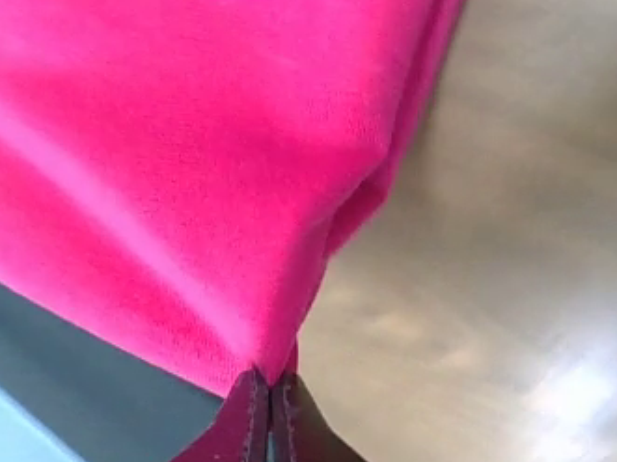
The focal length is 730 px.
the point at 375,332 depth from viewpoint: 19.4 cm
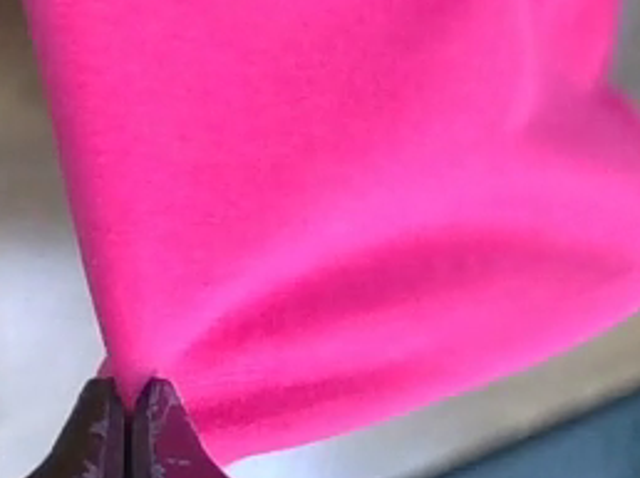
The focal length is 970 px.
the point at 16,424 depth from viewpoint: 21.4 cm
